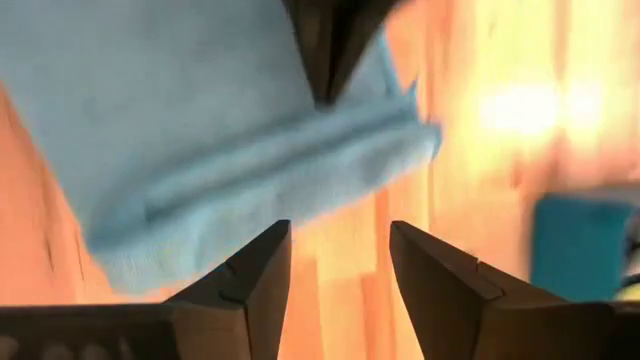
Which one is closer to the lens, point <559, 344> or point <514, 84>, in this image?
Point <559, 344> is the nearer one.

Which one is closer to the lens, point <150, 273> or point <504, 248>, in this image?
Point <150, 273> is the nearer one.

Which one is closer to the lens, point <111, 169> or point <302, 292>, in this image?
Point <111, 169> is the nearer one.

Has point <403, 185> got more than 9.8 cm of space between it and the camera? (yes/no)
Yes

